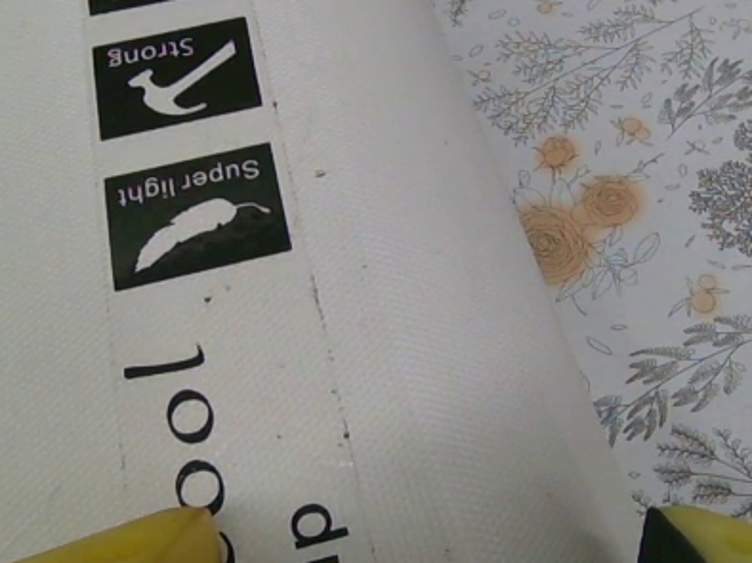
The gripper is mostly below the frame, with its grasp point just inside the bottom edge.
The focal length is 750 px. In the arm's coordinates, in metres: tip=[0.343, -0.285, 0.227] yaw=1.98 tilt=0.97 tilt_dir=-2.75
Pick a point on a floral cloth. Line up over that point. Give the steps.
Floral cloth: at (733, 31)
Spot straight below the gripper: (435, 548)
Error right in the picture ≈ 0.182 m
Error up in the picture ≈ 0.318 m
Picture right, in the arm's axes = (cos(yaw), sin(yaw)) = (cos(1.98), sin(1.98)) = (-0.398, 0.917)
Picture up, in the arm's axes = (-sin(yaw), cos(yaw)) = (-0.917, -0.398)
Move = error right × picture right + error up × picture up = 0.182 × (-0.398, 0.917) + 0.318 × (-0.917, -0.398) = (-0.364, 0.040) m
New position = tip + move = (0.343, -0.285) + (-0.364, 0.040) = (-0.021, -0.245) m
Distance to move = √((-0.364)² + 0.040²) = 0.366 m
Lined up already (within 0.02 m)? 0.366 ≥ 0.02, so no
